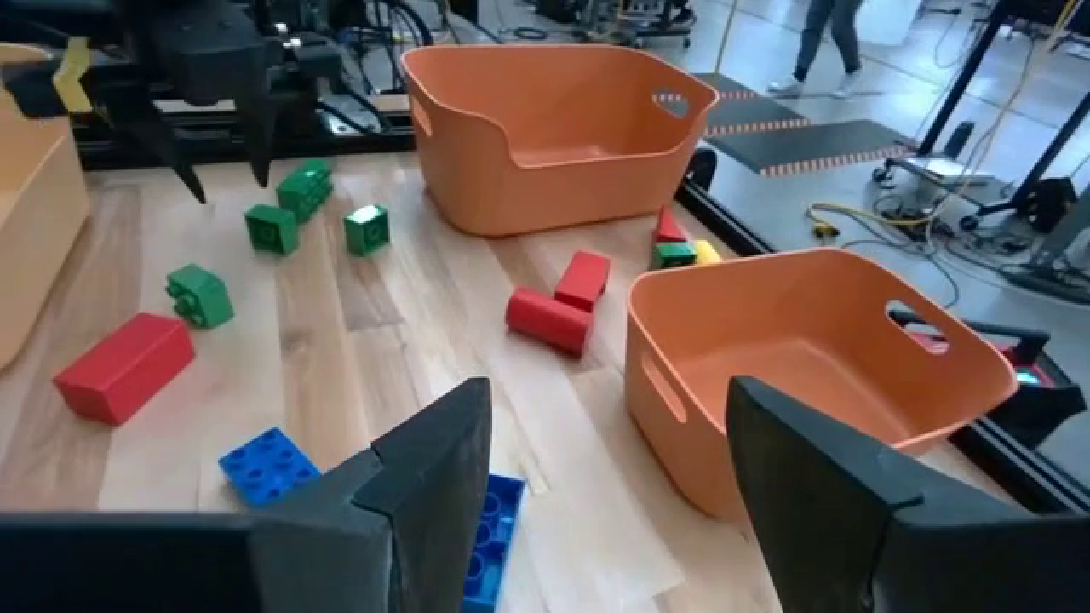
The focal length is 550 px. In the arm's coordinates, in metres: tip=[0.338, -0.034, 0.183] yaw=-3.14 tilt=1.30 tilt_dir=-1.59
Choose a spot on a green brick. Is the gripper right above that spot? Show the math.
Green brick: at (195, 286)
Spot straight below the gripper: below the image
Gap right in the image ≈ -0.234 m
Gap up in the image ≈ 0.218 m
Image right, in the arm's axes = (cos(yaw), sin(yaw)) = (cos(-3.14), sin(-3.14)) = (-1.000, -0.002)
Image up, in the arm's axes = (-sin(yaw), cos(yaw)) = (0.002, -1.000)
Move = gap right × image right + gap up × image up = -0.234 × (-1.000, -0.002) + 0.218 × (0.002, -1.000) = (0.234, -0.218) m
New position = tip + move = (0.338, -0.034) + (0.234, -0.218) = (0.572, -0.252) m
Distance to move = √(0.234² + (-0.218)²) = 0.320 m
Lined up (within 0.02 m)? 0.320 ≥ 0.02, so no
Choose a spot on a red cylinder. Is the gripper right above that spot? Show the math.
Red cylinder: at (542, 317)
Spot straight below the gripper: below the image
Gap right in the image ≈ -0.006 m
Gap up in the image ≈ 0.235 m
Image right, in the arm's axes = (cos(yaw), sin(yaw)) = (cos(-3.14), sin(-3.14)) = (-1.000, -0.002)
Image up, in the arm's axes = (-sin(yaw), cos(yaw)) = (0.002, -1.000)
Move = gap right × image right + gap up × image up = -0.006 × (-1.000, -0.002) + 0.235 × (0.002, -1.000) = (0.006, -0.235) m
New position = tip + move = (0.338, -0.034) + (0.006, -0.235) = (0.344, -0.269) m
Distance to move = √(0.006² + (-0.235)²) = 0.235 m
Lined up (within 0.02 m)? 0.235 ≥ 0.02, so no
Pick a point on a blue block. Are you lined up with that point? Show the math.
Blue block: at (266, 467)
Spot straight below the gripper: below the image
Gap right in the image ≈ -0.142 m
Gap up in the image ≈ 0.098 m
Image right, in the arm's axes = (cos(yaw), sin(yaw)) = (cos(-3.14), sin(-3.14)) = (-1.000, -0.002)
Image up, in the arm's axes = (-sin(yaw), cos(yaw)) = (0.002, -1.000)
Move = gap right × image right + gap up × image up = -0.142 × (-1.000, -0.002) + 0.098 × (0.002, -1.000) = (0.142, -0.098) m
New position = tip + move = (0.338, -0.034) + (0.142, -0.098) = (0.480, -0.132) m
Distance to move = √(0.142² + (-0.098)²) = 0.173 m
Lined up (within 0.02 m)? 0.173 ≥ 0.02, so no
